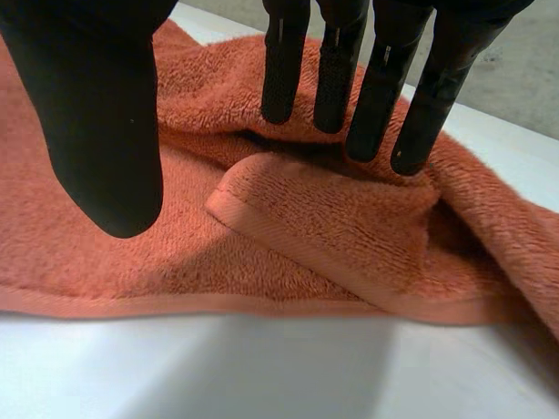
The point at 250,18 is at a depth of 29.3 inches.
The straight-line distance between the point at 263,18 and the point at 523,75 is 19.2 inches.
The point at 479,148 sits 18.6 inches from the camera.
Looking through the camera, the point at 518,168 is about 17.6 inches away.
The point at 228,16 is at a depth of 30.3 inches.
